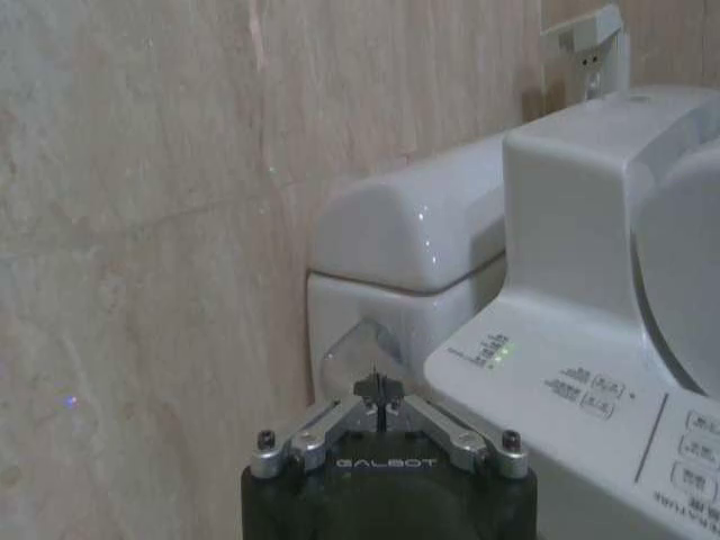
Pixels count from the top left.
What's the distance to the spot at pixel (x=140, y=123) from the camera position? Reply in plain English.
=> Along the camera's viewing axis, the spot at pixel (x=140, y=123) is 31.2 centimetres out.
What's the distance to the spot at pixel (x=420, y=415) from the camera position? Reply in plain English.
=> Along the camera's viewing axis, the spot at pixel (x=420, y=415) is 16.4 centimetres out.
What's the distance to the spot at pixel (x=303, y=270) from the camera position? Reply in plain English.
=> Along the camera's viewing axis, the spot at pixel (x=303, y=270) is 41.9 centimetres out.
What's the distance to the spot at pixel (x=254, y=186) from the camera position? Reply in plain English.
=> Along the camera's viewing axis, the spot at pixel (x=254, y=186) is 38.1 centimetres out.
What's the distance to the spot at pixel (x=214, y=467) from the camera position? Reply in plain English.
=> Along the camera's viewing axis, the spot at pixel (x=214, y=467) is 37.1 centimetres out.
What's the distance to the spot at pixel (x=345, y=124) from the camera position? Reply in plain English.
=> Along the camera's viewing axis, the spot at pixel (x=345, y=124) is 43.5 centimetres out.
